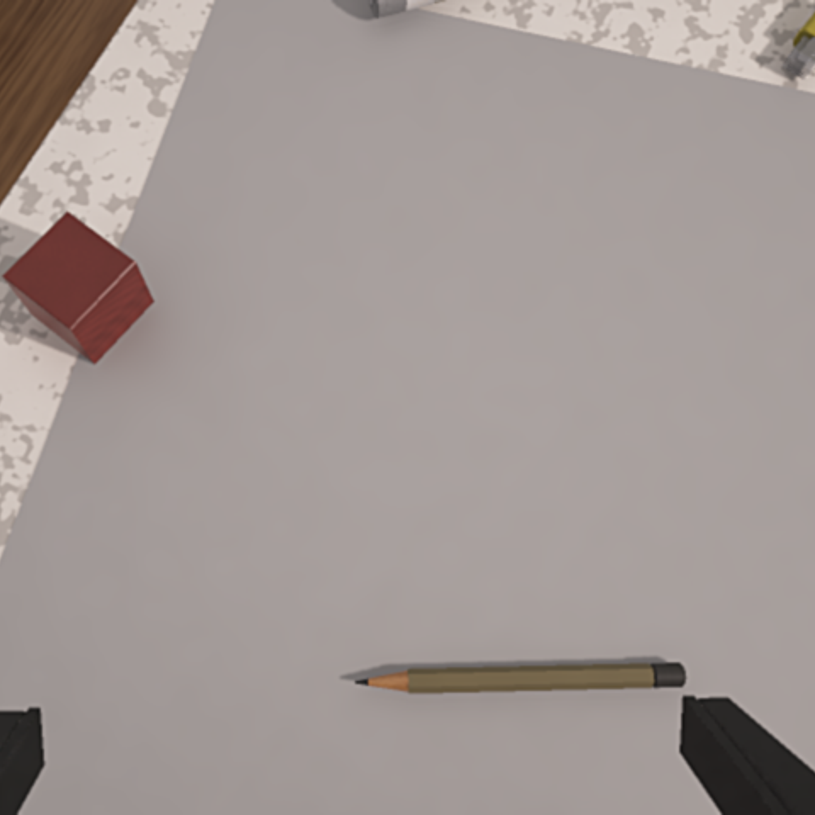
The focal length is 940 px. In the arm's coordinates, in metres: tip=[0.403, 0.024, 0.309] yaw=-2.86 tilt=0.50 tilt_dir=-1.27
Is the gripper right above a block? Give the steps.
Block: at (80, 287)
Going straight down, the gripper lands at: (356, 729)
Offset right in the picture ≈ -0.098 m
Offset up in the picture ≈ 0.157 m
Picture right, in the arm's axes = (cos(yaw), sin(yaw)) = (cos(-2.86), sin(-2.86)) = (-0.961, -0.278)
Picture up, in the arm's axes = (-sin(yaw), cos(yaw)) = (0.278, -0.961)
Move = offset right × picture right + offset up × picture up = -0.098 × (-0.961, -0.278) + 0.157 × (0.278, -0.961) = (0.138, -0.124) m
New position = tip + move = (0.403, 0.024) + (0.138, -0.124) = (0.541, -0.100) m
Distance to move = √(0.138² + (-0.124)²) = 0.186 m
Lined up (within 0.02 m)? 0.186 ≥ 0.02, so no
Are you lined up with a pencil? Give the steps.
Pencil: at (532, 678)
Going straight down, the gripper lands at: (356, 729)
Offset right in the picture ≈ 0.062 m
Offset up in the picture ≈ 0.015 m
Picture right, in the arm's axes = (cos(yaw), sin(yaw)) = (cos(-2.86), sin(-2.86)) = (-0.961, -0.278)
Picture up, in the arm's axes = (-sin(yaw), cos(yaw)) = (0.278, -0.961)
Move = offset right × picture right + offset up × picture up = 0.062 × (-0.961, -0.278) + 0.015 × (0.278, -0.961) = (-0.055, -0.032) m
New position = tip + move = (0.403, 0.024) + (-0.055, -0.032) = (0.348, -0.008) m
Distance to move = √((-0.055)² + (-0.032)²) = 0.064 m
Lined up (within 0.02 m)? 0.064 ≥ 0.02, so no
